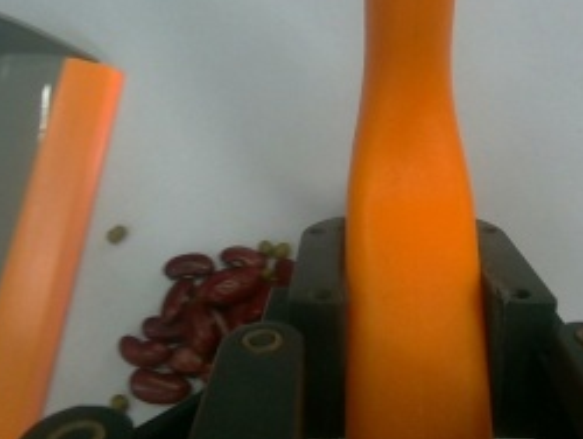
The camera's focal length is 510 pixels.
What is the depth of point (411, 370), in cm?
7.7
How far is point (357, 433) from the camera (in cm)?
7.5
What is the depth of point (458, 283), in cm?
8.3
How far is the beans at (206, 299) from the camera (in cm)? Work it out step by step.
True span ≈ 5.0 cm
Endpoints: (129, 383), (254, 247)
Apparent span = √((254 − 129)² + (383 − 247)²) = 185 px
Depth = focal length × true span / apparent span = 510 × 5.0 / 185 = 13.8 cm
